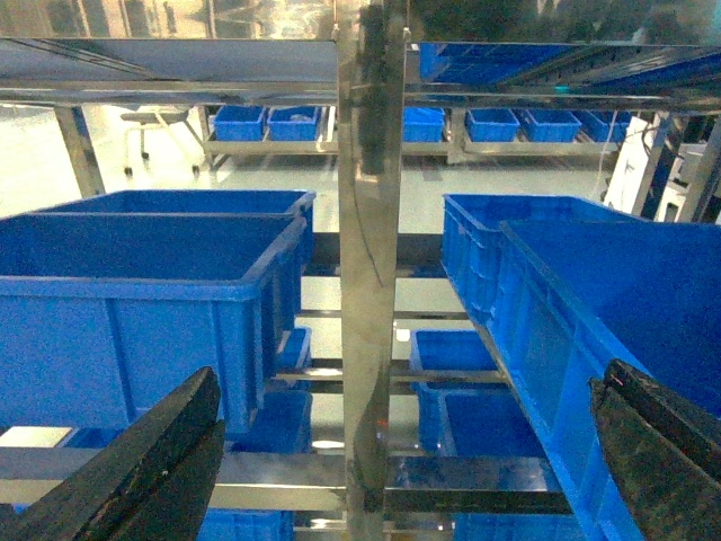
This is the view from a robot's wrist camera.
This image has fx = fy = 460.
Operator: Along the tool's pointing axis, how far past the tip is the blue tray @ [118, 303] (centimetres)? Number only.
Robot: 27.8
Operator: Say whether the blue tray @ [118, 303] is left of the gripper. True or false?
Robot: True
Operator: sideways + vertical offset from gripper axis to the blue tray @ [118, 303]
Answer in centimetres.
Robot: 24.0 left, 16.1 down
